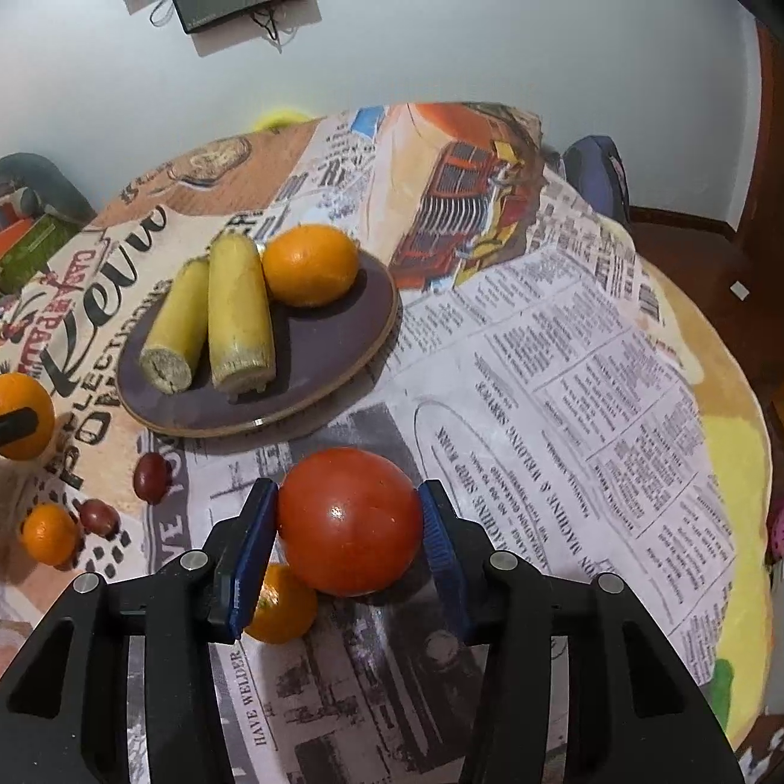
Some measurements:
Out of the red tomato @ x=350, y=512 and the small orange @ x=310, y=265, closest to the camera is the red tomato.
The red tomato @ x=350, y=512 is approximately 0.043 meters in width.
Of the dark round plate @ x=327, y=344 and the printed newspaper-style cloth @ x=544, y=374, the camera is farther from the dark round plate.
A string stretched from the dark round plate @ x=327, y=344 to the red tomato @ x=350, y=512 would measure 0.132 meters.
